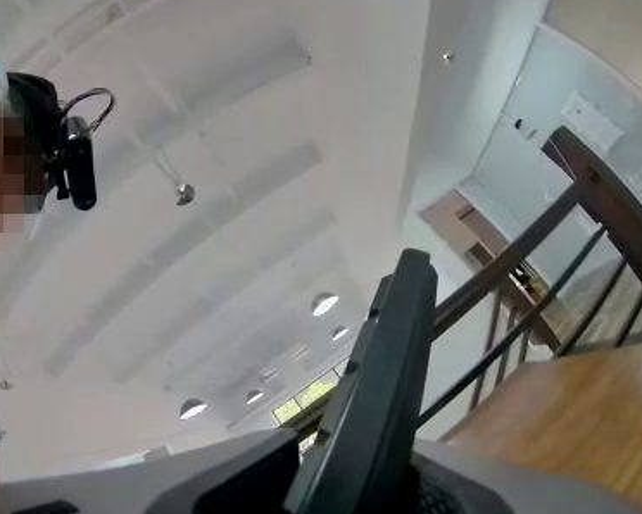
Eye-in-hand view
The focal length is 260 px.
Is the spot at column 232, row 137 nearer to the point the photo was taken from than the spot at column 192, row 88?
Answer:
nope
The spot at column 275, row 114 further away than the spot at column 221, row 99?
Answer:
yep
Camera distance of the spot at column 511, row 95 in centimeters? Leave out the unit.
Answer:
250
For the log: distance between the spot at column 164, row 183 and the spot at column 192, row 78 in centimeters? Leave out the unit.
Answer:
111
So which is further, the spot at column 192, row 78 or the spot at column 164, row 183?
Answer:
spot at column 164, row 183
